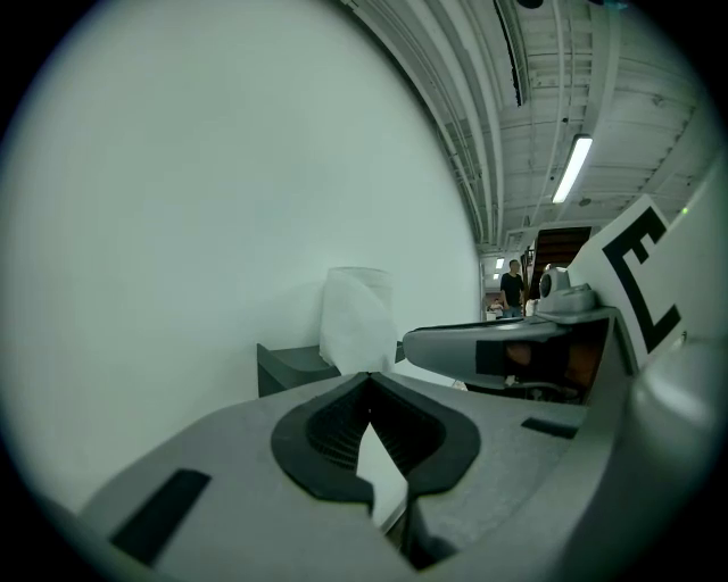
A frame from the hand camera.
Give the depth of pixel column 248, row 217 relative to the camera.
Looks like 15.0 centimetres.
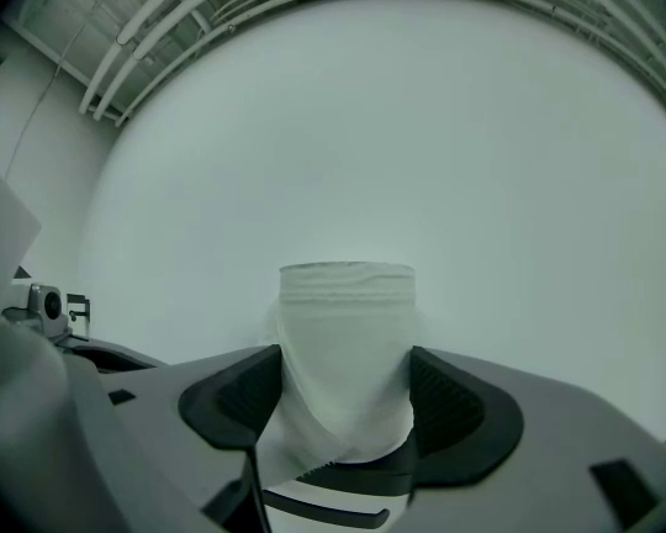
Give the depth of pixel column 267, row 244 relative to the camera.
Looks like 19.7 centimetres.
